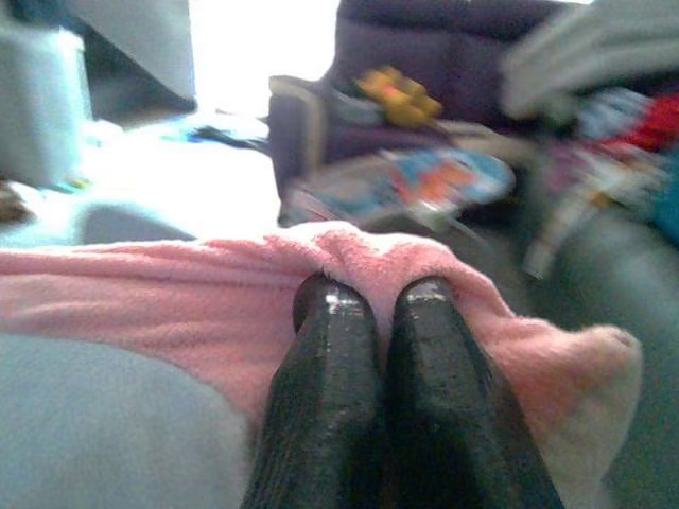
pixel of the pink fabric: (191, 301)
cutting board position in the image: Not found
sensor-to-point at (316, 310) distance (inches): 2.9
measured depth of the point at (530, 362) (inches): 3.0
